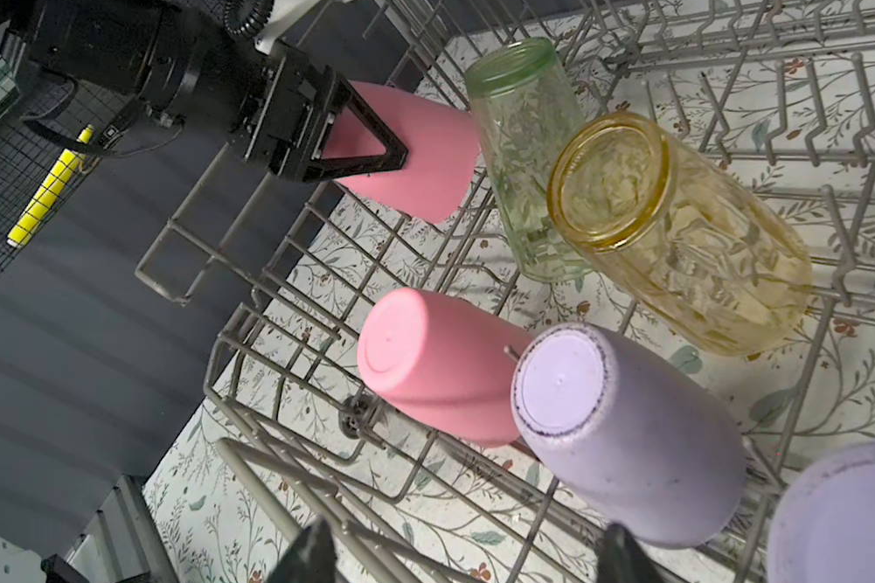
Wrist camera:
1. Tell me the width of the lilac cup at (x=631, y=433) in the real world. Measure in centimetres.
6.3 cm
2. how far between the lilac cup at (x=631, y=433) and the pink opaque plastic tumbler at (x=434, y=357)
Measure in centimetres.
12.8 cm
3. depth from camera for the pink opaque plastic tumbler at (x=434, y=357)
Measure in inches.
12.9 in
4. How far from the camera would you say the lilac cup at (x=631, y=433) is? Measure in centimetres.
22.9 cm
